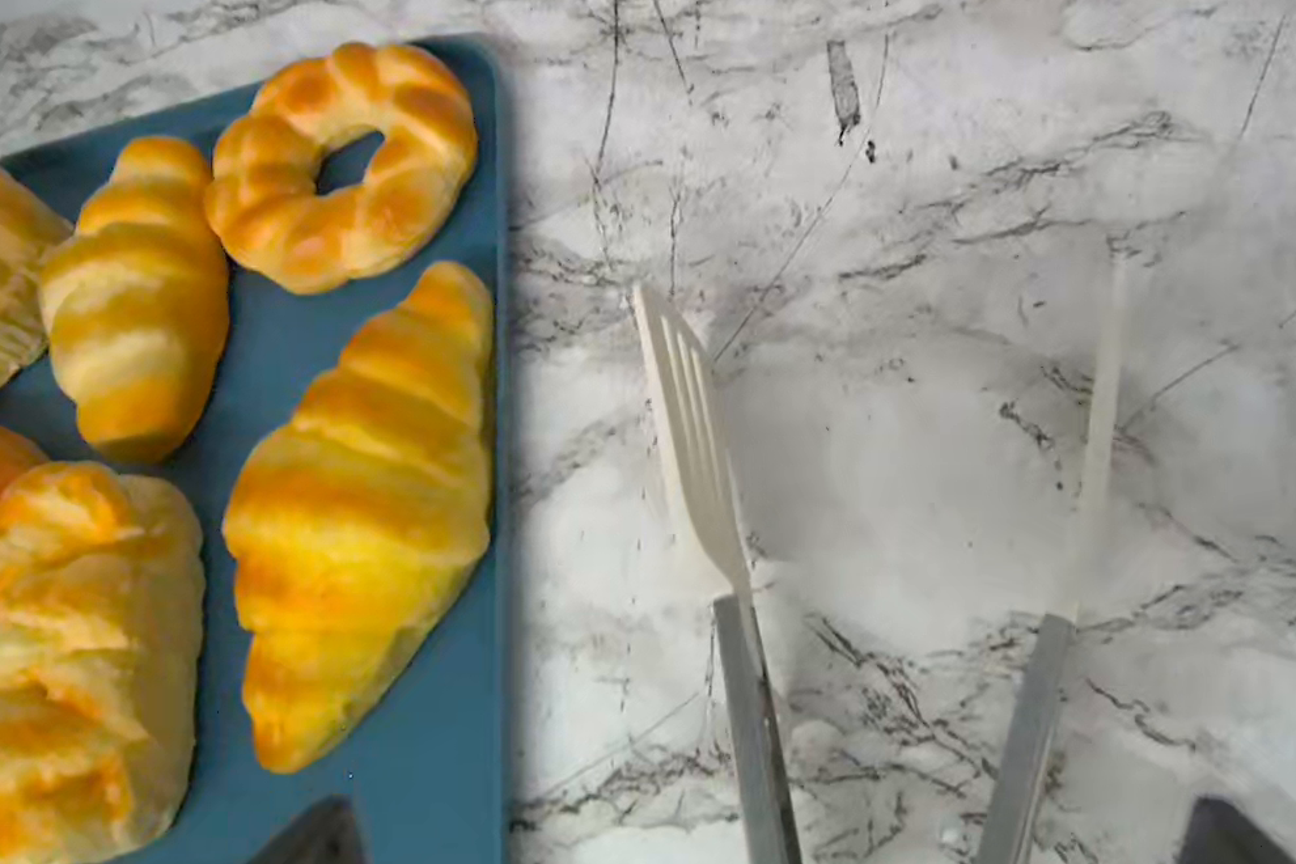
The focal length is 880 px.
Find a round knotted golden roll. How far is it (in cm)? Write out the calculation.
Position in the image: (304, 237)
Endpoints: (255, 270), (433, 59)
Span in the image = √((433 - 255)² + (270 - 59)²) = 276 px
True span ≈ 9.9 cm
Distance = focal length × true span / span in the image = 880 × 9.9 / 276 = 31.6 cm
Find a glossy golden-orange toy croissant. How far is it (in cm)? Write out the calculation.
Position in the image: (356, 526)
Endpoints: (266, 438), (459, 592)
Span in the image = √((459 - 266)² + (592 - 438)²) = 247 px
True span ≈ 7.1 cm
Distance = focal length × true span / span in the image = 880 × 7.1 / 247 = 25.3 cm
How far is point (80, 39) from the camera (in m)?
0.439
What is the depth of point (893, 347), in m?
0.288
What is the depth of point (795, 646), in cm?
25.8
